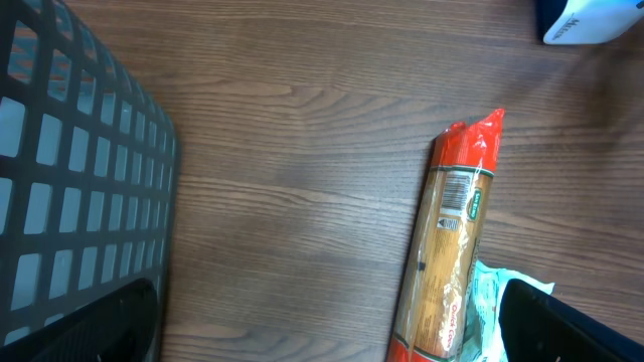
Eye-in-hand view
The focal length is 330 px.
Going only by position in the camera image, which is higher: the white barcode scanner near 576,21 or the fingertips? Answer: In the camera image, the white barcode scanner near 576,21 appears higher than the fingertips.
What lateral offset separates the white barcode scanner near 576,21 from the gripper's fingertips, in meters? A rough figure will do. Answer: Just about 0.28 m to the right.
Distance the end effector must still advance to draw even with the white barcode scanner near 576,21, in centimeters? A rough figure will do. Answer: Close to 33 cm.
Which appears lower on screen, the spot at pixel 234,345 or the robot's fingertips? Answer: In the image, the spot at pixel 234,345 appears lower than the robot's fingertips.
